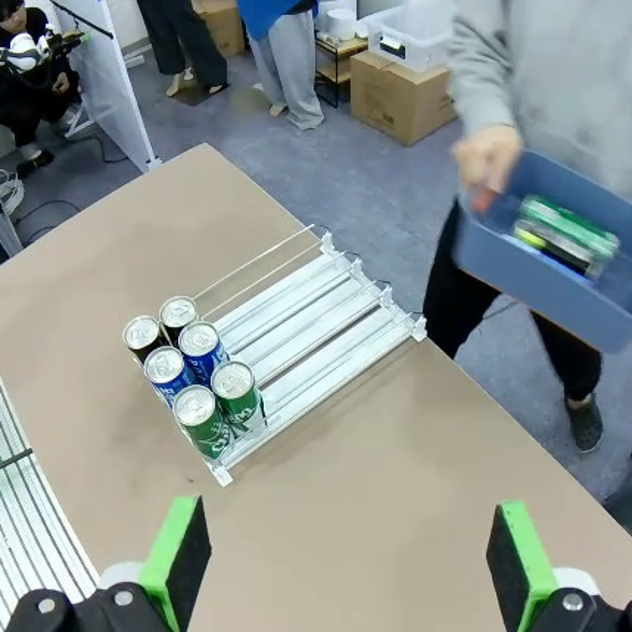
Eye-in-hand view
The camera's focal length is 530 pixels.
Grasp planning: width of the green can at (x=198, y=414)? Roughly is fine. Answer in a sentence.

That'd be about 5 cm.

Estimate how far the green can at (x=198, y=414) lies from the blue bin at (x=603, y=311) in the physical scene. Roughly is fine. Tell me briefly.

Straight line: 50 cm.

